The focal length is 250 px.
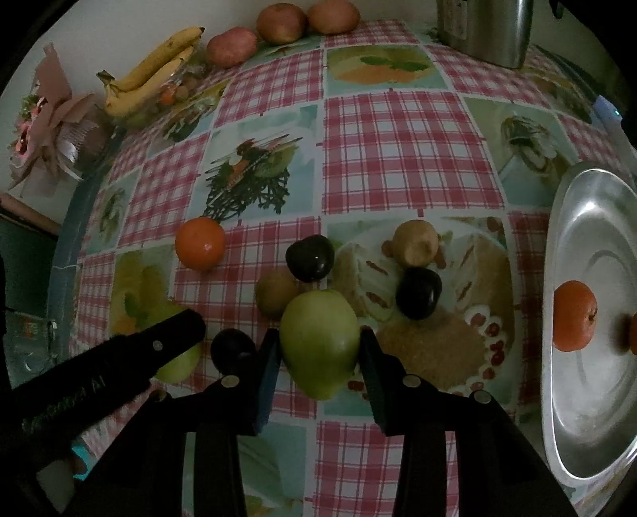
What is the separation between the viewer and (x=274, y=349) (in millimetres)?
106

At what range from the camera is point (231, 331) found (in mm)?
135

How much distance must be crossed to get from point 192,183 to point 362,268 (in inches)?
7.04

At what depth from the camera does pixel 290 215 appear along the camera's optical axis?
16.1cm

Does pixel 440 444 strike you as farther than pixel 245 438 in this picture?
No

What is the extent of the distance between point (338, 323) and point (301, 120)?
17.4cm

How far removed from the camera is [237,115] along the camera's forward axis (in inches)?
8.27

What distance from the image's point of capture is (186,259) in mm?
148

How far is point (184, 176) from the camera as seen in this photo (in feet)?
0.686

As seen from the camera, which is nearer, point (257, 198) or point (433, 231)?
point (433, 231)

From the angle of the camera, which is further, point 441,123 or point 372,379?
point 441,123

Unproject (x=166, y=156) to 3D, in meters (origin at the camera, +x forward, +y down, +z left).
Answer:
(0.232, -0.143, 0.185)

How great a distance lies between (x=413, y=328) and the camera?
4.93 inches

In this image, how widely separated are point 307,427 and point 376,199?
147mm

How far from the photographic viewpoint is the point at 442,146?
0.143 m

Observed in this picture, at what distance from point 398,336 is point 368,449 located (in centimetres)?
7.1

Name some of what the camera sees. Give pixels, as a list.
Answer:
- wrapped bouquet [43, 119]
- orange [573, 315]
- steel plate [589, 417]
- steel pot [485, 29]

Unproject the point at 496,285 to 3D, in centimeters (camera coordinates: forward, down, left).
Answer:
(11.6, 0.7, -10.5)
